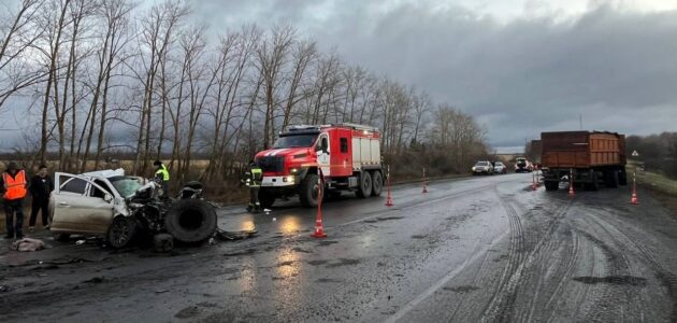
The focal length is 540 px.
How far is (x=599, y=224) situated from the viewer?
1316 centimetres

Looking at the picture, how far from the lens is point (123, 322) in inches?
218

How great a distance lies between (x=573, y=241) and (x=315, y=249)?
499 cm

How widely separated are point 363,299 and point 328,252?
3284 mm

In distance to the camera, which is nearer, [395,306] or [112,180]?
[395,306]

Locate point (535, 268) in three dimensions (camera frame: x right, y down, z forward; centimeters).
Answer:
(286, 155, 784)

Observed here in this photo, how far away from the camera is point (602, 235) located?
11.3 metres

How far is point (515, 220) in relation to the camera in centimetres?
1387

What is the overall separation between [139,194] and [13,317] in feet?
17.8

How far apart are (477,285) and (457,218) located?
772 centimetres

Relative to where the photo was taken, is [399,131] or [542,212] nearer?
[542,212]

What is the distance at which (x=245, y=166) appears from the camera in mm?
30641

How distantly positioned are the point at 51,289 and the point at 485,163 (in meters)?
55.8

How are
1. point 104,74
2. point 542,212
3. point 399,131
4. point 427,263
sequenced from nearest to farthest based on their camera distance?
1. point 427,263
2. point 542,212
3. point 104,74
4. point 399,131

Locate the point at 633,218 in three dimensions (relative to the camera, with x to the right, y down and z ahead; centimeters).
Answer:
(806, 154, 1477)

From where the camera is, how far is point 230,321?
545 centimetres

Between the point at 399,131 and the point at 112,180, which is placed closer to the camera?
the point at 112,180

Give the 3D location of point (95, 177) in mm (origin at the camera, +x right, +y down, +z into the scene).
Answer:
(-5091, 326, 11305)

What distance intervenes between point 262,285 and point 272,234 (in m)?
5.04

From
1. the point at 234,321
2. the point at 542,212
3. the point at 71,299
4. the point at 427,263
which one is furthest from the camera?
the point at 542,212

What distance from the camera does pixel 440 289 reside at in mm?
6691

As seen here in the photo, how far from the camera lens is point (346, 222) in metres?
13.9

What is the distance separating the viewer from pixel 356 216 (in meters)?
15.2
